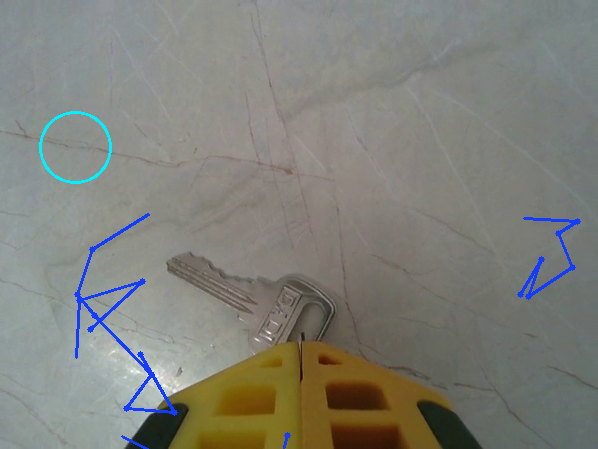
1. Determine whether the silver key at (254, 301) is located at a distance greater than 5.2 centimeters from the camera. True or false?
True.
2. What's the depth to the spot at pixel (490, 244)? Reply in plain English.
The spot at pixel (490, 244) is at a depth of 10.0 centimeters.
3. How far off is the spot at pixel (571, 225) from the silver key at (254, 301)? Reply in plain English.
The silver key at (254, 301) and the spot at pixel (571, 225) are 8.9 centimeters apart.
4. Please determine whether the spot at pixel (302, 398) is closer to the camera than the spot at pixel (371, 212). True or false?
True.
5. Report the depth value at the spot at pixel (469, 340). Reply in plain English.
The spot at pixel (469, 340) lies at roughly 9.9 centimeters from the camera.
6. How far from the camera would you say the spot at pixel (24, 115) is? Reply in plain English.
From where the picture was taken, the spot at pixel (24, 115) is about 13.0 centimeters away.
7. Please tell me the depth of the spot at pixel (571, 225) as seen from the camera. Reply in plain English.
In this image, the depth of the spot at pixel (571, 225) is roughly 9.7 centimeters.
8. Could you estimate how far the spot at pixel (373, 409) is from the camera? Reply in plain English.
The spot at pixel (373, 409) is at a depth of 7.2 centimeters.
